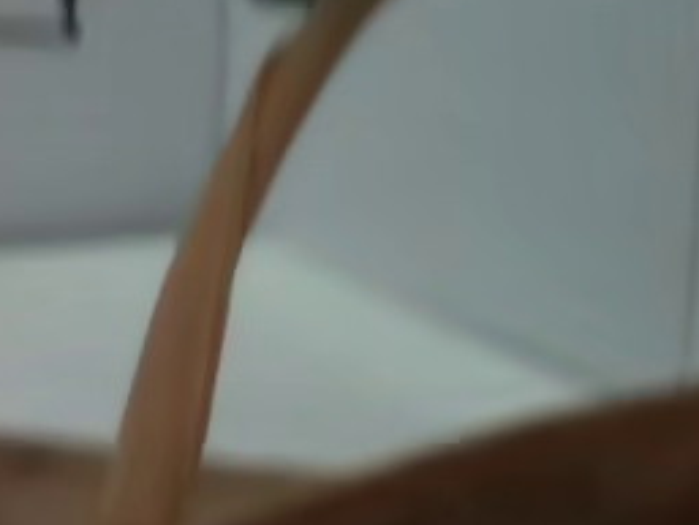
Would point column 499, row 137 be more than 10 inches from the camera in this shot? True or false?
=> true
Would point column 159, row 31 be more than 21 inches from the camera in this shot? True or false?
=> true
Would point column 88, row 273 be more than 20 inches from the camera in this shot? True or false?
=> true
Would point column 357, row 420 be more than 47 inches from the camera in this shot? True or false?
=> false
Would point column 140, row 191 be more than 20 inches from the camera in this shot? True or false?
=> true
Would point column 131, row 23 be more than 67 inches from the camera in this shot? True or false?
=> false
